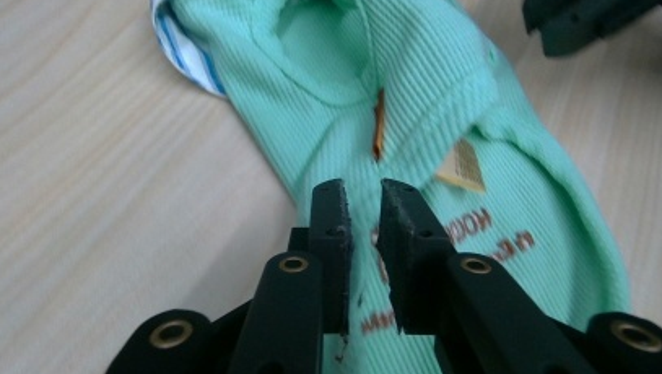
The distance from the camera to the spot at column 288, row 8 comes out to 18 centimetres.
Measured point to point, the spot at column 583, row 257 and the spot at column 474, row 239 are 5 centimetres apart.
The estimated depth of the spot at column 474, row 239 from the camera is 14 centimetres.
Measured from the camera, the spot at column 122, row 231 is 14 centimetres away.
Measured from the camera, the closer of the spot at column 186, row 287 and the spot at column 558, row 199 is the spot at column 186, row 287.
The spot at column 558, row 199 lies at a distance from the spot at column 57, row 98 of about 23 centimetres.
Judging by eye, the spot at column 583, row 257 is 15 centimetres from the camera.
